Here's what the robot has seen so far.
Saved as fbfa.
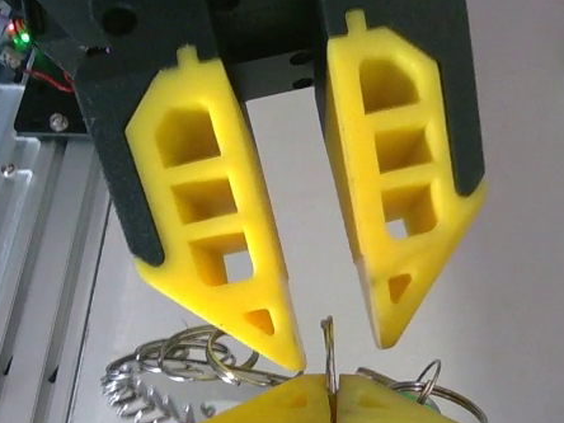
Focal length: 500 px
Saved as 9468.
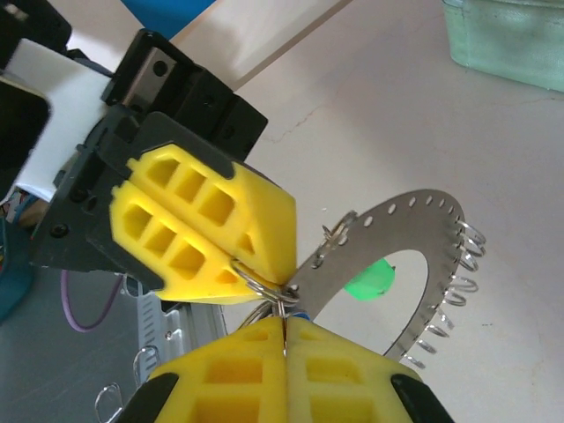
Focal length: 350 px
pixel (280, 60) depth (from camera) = 0.63 meters
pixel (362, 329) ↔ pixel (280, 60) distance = 0.50 meters
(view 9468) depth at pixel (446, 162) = 0.35 meters
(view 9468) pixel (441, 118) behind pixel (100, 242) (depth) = 0.26 meters
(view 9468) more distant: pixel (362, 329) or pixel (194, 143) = Pixel (362, 329)
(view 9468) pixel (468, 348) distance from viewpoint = 0.26 meters
